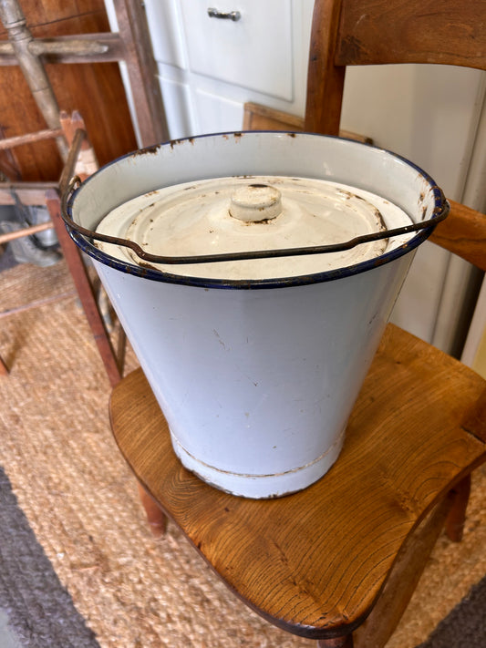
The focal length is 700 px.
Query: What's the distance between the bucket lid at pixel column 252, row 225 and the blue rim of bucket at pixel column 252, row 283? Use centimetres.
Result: Best guess: 14.3 cm.
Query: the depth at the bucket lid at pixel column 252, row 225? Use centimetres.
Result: Roughly 62.0 cm.
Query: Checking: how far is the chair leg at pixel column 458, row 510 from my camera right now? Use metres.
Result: The camera is 0.952 m from the chair leg at pixel column 458, row 510.
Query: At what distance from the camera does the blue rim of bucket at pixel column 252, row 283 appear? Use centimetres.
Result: 49.0 cm from the camera.
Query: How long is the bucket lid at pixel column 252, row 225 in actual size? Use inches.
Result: around 11.1 in
